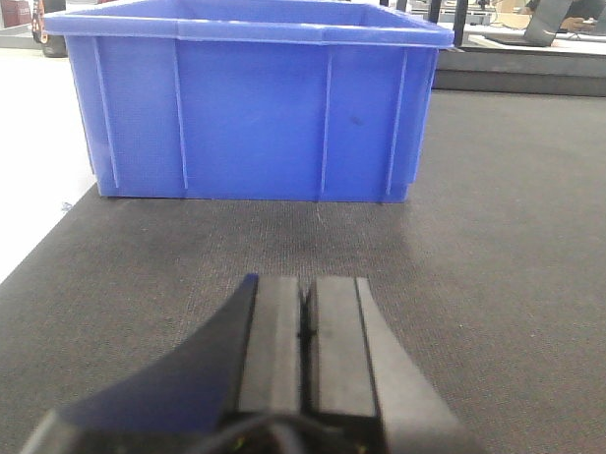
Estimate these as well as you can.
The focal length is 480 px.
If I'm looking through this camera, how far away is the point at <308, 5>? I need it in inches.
That's 31.0 in.
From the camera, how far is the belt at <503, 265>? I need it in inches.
I'd estimate 15.9 in.
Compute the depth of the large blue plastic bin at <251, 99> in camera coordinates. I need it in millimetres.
Roughly 435 mm from the viewpoint.
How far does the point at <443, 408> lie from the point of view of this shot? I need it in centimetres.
I'd say 7.7 cm.
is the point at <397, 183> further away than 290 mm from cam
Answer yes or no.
yes
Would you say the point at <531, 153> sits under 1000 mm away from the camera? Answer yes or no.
yes
